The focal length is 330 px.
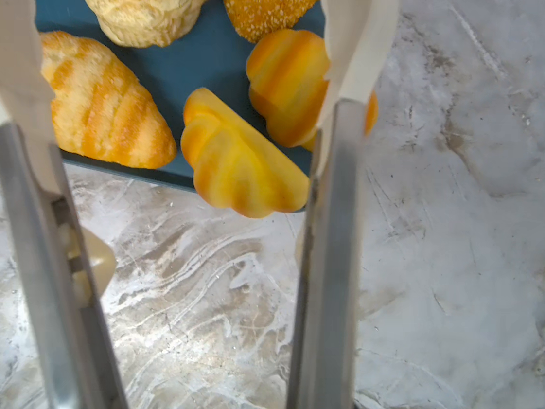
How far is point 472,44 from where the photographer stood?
0.290 metres

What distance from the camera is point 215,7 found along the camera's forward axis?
0.229 m

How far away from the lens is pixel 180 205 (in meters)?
0.238

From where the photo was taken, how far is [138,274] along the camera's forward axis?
0.233 metres

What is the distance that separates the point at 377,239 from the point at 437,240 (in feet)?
0.161

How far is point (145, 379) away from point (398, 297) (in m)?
0.205

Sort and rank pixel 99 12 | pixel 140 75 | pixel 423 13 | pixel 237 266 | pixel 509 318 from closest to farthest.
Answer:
pixel 99 12, pixel 140 75, pixel 237 266, pixel 423 13, pixel 509 318

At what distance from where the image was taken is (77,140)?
0.595 ft

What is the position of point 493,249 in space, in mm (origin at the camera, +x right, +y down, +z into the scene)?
(171, 32, 304)

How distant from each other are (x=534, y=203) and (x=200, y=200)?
270 millimetres

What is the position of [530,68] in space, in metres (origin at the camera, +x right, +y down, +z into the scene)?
(0.202, -0.104, 0.304)

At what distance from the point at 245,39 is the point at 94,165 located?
141 millimetres

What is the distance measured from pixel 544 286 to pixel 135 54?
366 mm

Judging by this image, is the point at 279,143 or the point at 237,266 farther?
the point at 237,266

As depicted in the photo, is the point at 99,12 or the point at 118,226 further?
the point at 118,226

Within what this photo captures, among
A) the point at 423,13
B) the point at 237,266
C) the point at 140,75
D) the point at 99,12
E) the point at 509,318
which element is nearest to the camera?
the point at 99,12

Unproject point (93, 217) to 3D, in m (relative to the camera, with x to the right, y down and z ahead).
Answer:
(-0.133, 0.009, 0.222)

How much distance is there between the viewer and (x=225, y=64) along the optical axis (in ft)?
0.770

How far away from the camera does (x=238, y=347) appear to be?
0.839ft

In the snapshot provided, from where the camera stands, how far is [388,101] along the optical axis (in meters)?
0.275

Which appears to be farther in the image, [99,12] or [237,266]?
[237,266]

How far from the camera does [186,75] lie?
0.228 metres

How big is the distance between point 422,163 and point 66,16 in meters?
0.290
